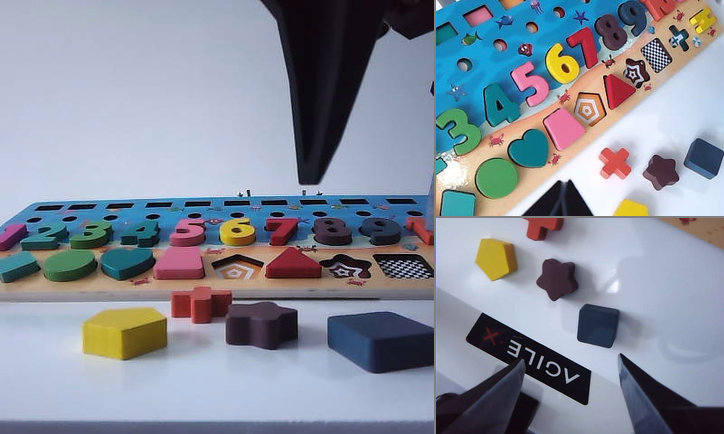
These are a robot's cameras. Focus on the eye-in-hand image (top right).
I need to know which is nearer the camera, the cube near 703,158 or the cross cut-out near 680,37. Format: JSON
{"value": "cube"}
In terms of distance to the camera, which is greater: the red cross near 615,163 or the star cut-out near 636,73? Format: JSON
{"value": "star cut-out"}
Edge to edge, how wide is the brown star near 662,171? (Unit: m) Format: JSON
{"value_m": 0.031}
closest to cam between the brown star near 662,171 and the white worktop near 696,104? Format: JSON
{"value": "brown star"}
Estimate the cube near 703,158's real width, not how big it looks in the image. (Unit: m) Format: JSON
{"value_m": 0.034}
